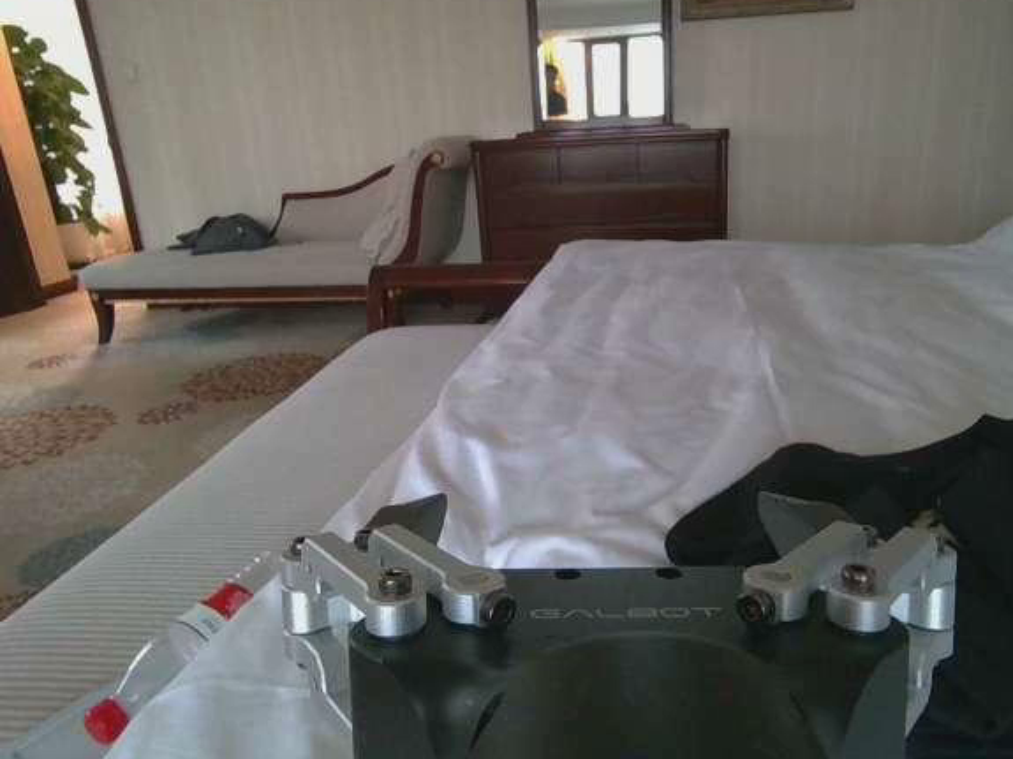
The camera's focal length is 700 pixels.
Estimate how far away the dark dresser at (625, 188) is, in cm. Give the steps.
Actual size ≈ 112.2 cm
Edge pixels: (478, 200), (726, 181)
Size in the image = √((726 − 478)² + (200 − 181)²) = 249 px
Depth = focal length × actual size / size in the image = 700 × 112.2 / 249 = 315.4 cm
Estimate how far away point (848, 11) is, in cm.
320.6
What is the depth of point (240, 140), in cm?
370.4
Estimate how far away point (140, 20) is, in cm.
357.3
